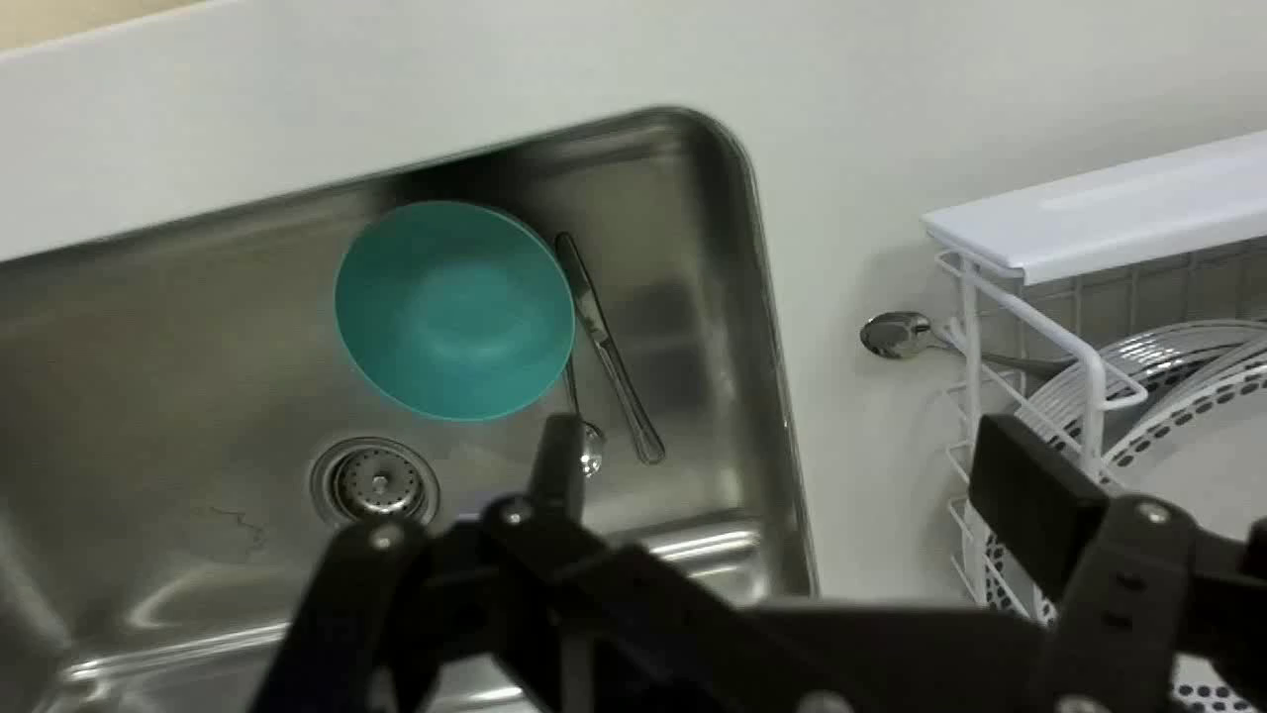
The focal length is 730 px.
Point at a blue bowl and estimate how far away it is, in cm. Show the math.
Pixel: (455, 313)
Opposite edges: (335, 310), (573, 310)
Size in the image = 573 - 335 = 238 px
Physical size ≈ 17.7 cm
Depth = focal length * physical size / size in the image = 730 * 17.7 / 238 = 54.3 cm
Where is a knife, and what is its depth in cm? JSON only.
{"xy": [612, 352], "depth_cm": 61.0}
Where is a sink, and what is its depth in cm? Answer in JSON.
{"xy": [177, 397], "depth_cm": 61.8}
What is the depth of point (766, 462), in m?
0.60
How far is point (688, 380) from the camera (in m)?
0.62
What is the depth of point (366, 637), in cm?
8.7
